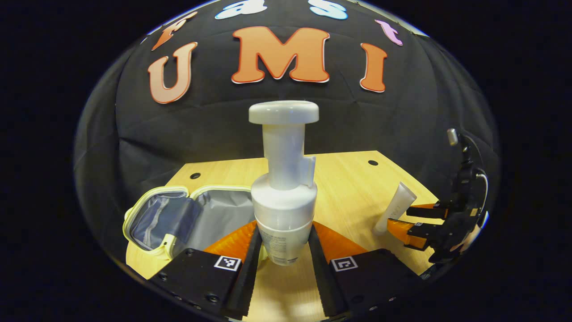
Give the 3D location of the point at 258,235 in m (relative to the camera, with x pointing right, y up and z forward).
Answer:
(-0.024, -0.072, 0.113)

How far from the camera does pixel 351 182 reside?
0.51 meters

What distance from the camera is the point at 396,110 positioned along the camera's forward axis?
582mm

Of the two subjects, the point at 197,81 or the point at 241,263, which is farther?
the point at 197,81

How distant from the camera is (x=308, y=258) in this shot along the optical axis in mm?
253

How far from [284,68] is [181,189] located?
2.056 feet

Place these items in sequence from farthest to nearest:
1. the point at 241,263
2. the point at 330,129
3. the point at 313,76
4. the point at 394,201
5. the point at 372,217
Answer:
the point at 330,129, the point at 313,76, the point at 372,217, the point at 394,201, the point at 241,263

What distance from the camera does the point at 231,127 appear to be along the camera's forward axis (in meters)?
0.56

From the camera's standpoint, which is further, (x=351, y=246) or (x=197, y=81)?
(x=197, y=81)

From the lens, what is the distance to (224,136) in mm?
591

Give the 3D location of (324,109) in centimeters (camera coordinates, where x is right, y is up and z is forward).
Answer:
(17.0, 26.7, 56.4)

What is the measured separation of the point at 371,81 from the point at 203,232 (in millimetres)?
922

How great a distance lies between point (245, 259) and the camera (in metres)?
0.07

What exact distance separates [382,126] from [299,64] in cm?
57.4

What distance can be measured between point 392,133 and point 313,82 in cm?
60.5

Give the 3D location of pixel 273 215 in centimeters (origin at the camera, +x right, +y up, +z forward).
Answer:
(-0.8, -3.8, 8.7)

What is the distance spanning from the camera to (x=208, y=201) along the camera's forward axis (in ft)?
1.37

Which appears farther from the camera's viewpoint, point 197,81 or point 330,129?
point 330,129

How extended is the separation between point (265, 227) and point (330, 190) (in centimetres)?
41.6

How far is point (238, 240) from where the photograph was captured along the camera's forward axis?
9.7cm

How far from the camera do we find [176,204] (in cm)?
37.0

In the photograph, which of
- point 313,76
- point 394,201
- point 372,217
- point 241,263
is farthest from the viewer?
point 313,76
